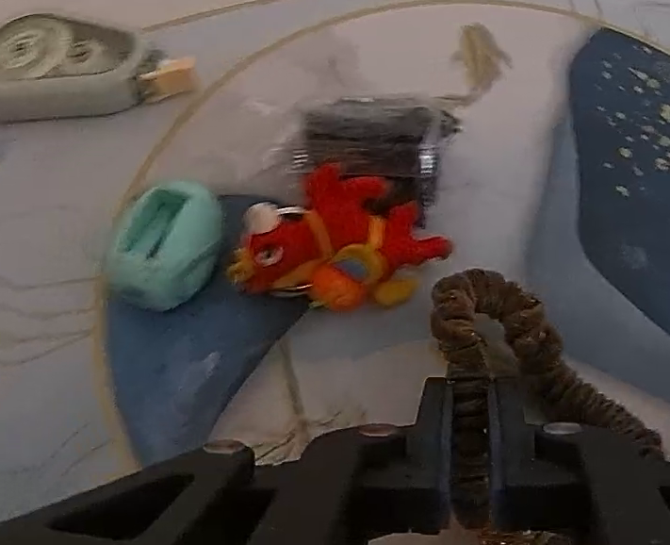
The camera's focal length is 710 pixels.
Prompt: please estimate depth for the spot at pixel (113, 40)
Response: 23.8 centimeters

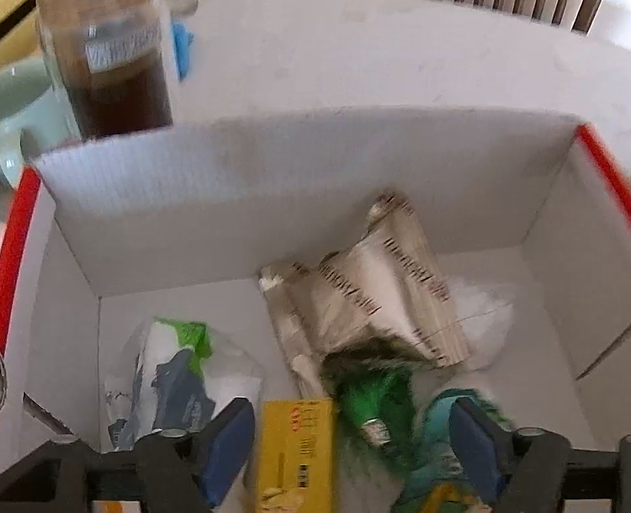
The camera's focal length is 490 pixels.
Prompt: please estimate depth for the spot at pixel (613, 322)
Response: 21.2 centimeters

